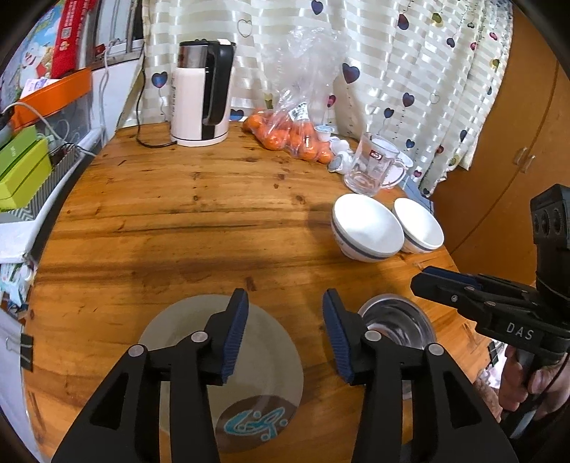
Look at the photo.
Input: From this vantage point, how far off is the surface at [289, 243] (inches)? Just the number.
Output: 12.0
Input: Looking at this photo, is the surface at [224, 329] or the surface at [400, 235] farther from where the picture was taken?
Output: surface at [400, 235]
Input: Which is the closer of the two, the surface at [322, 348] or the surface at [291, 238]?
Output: surface at [322, 348]
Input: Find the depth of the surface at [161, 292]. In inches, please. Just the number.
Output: 8.5
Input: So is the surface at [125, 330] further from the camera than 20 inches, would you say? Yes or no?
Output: no
